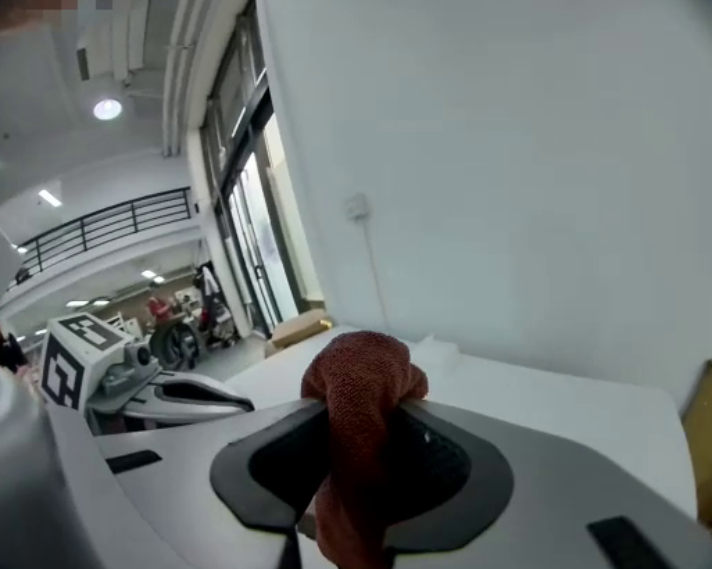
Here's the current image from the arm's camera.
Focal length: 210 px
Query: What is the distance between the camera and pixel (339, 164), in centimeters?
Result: Along the camera's viewing axis, pixel (339, 164) is 75.1 centimeters out.
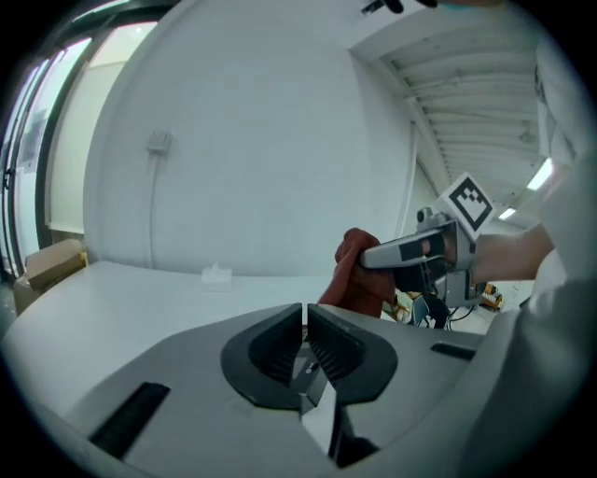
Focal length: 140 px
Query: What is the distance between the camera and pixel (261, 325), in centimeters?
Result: Along the camera's viewing axis, pixel (261, 325) is 6.9 centimeters out.
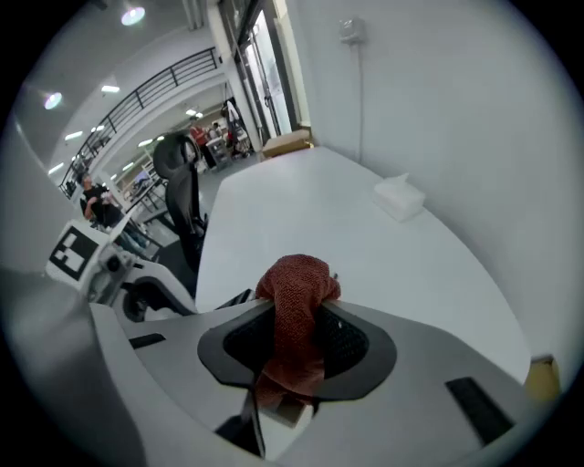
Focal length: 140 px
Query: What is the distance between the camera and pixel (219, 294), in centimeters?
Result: Along the camera's viewing axis, pixel (219, 294) is 24.7 centimeters out.
